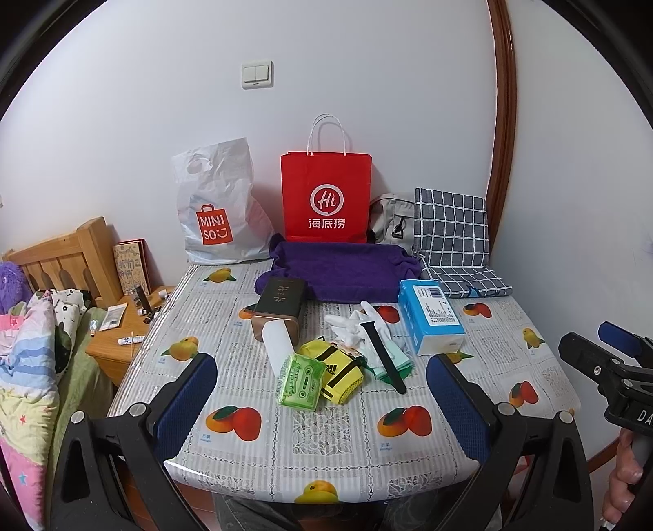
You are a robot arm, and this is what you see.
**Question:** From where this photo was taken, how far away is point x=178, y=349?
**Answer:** 40.1 centimeters

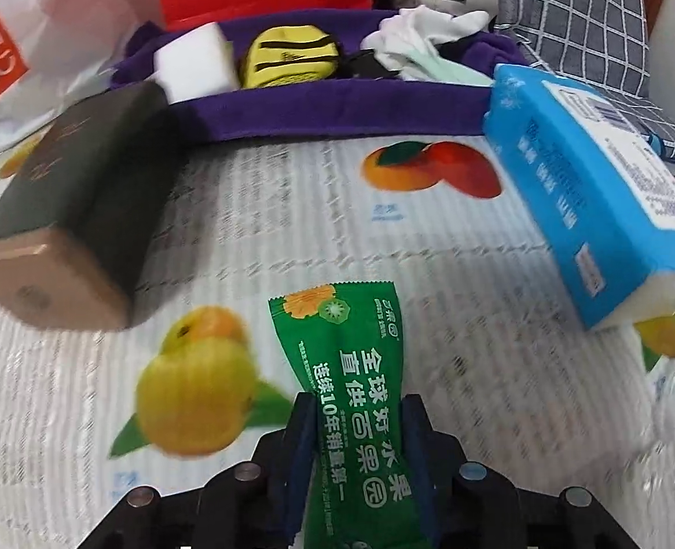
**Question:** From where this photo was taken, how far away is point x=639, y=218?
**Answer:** 10.6 centimeters

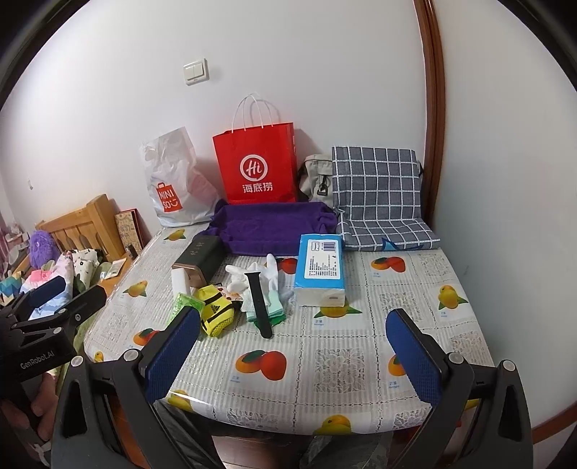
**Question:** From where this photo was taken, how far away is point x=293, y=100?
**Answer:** 61.0 centimeters

